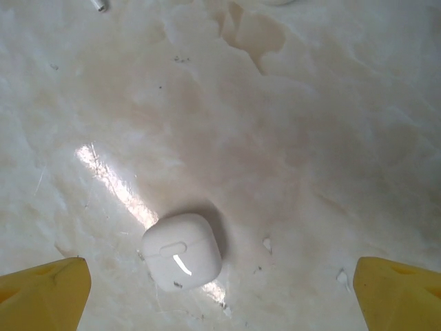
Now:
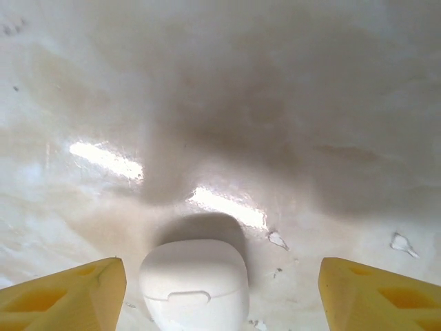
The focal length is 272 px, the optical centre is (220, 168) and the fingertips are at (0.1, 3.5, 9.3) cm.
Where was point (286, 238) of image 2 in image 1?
[274, 245]
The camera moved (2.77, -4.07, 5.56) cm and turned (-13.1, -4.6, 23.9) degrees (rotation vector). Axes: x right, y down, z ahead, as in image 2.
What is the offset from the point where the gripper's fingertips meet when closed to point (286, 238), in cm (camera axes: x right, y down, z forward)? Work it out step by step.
In image 1: (274, 245)
Lens distortion: small
Corrected for the turn = (274, 245) rotated by (13.1, 4.6, -23.9) degrees = (309, 151)
Disparity in y = 151 - 238 = -87 px
Pixels from centre = 151 - 168 = -17 px
Depth = (focal length × move down - pixels from centre × move ahead) / disparity = (272 × (-4.07) - (-17) × 5.56) / (-87) = (-1107.04 - (-94.52)) / (-87) = -1012.52 / (-87) = 11.6 cm
Right of the camera = (x - centre x) × depth / focal length = (286 - 220) × 11.6 / 272 = 2.8 cm
Down from the camera = (y - centre y) × depth / focal length = (238 - 168) × 11.6 / 272 = 3.0 cm
From the fingertips = (right, down, depth) - fingertips = (2.8, 3.0, 11.6) - (0.1, 3.5, 9.3) = (2.7, -0.5, 2.3) cm
Between the fingers? no
